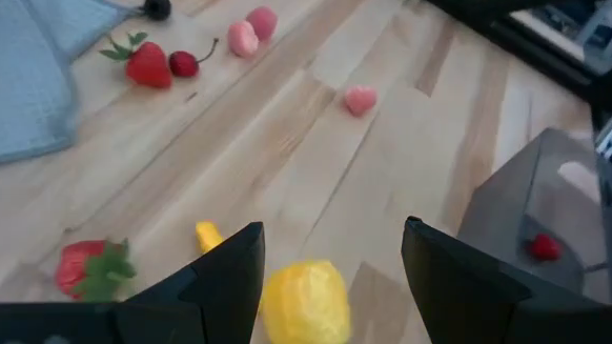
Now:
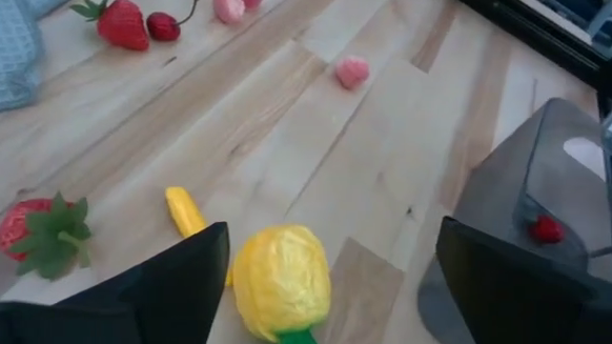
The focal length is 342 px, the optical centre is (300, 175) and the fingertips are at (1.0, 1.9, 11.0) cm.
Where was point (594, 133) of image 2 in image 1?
[587, 159]
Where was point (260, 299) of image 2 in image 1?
[290, 329]
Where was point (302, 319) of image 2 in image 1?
out of view
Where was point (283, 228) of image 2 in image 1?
[309, 264]
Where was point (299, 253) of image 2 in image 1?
[323, 287]
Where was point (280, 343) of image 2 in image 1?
out of view
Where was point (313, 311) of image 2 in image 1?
[337, 339]
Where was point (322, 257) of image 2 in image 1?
[342, 289]
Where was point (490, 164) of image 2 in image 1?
[492, 185]
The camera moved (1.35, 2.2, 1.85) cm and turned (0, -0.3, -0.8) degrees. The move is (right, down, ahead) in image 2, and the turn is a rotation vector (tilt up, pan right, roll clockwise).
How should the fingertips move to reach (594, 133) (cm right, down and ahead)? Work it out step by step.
Match in image 1: (587, 159)
Lens distortion: small
Corrected for the turn = (587, 159) rotated by (0, 0.3, 0.8) degrees = (590, 163)
Disparity in y = 163 - 133 = 30 px
Pixels from centre = 163 - 175 = -12 px
Depth = (focal length · move down - pixels from centre · move ahead) / disparity = (342 · 2.2 - (-12) · 1.85) / 30 = (752.4 - (-22.2)) / 30 = 774.6 / 30 = 25.8 cm
Right of the camera ≈ 22.6 cm
Down from the camera ≈ -3.3 cm
From the fingertips = (right, down, depth) - fingertips = (22.6, -3.3, 25.8) - (1.0, 1.9, 11.0) = (21.6, -5.2, 14.8) cm
Between the fingers? no
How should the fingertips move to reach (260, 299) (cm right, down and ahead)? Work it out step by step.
Match in image 1: (290, 329)
Lens distortion: small
Corrected for the turn = (290, 329) rotated by (0, 0.3, 0.8) degrees = (290, 329)
Disparity in x = 290 - 260 = 30 px
Pixels from centre = 290 - 300 = -10 px
Depth = (focal length · move right - pixels from centre · move ahead) / disparity = (342 · 1.35 - (-10) · 1.85) / 30 = (461.7 - (-18.5)) / 30 = 480.2 / 30 = 16.0 cm
Right of the camera = (x - centre x) · depth / focal length = (260 - 300) · 16.0 / 342 = -1.9 cm
Down from the camera = (y - centre y) · depth / focal length = (299 - 175) · 16.0 / 342 = 5.8 cm
From the fingertips = (right, down, depth) - fingertips = (-1.9, 5.8, 16.0) - (1.0, 1.9, 11.0) = (-2.9, 3.9, 5.0) cm
Between the fingers? no
